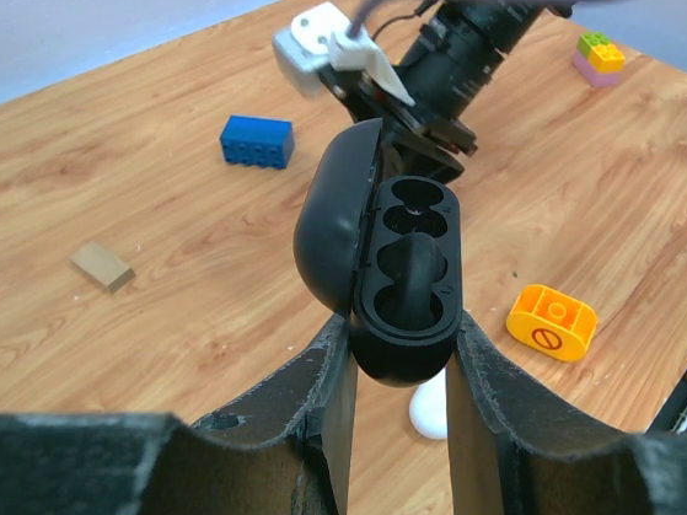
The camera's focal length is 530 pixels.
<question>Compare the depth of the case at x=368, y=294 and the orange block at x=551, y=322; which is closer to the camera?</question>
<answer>The case.</answer>
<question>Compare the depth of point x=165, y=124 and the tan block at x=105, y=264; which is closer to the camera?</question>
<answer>The tan block at x=105, y=264.</answer>
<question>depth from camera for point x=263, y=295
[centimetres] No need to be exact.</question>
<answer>45 centimetres.</answer>
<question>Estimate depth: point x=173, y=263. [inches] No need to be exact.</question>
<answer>19 inches.</answer>
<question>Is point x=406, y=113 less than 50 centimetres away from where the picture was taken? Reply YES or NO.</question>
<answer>YES.</answer>
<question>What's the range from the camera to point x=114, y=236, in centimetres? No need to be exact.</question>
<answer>50 centimetres.</answer>
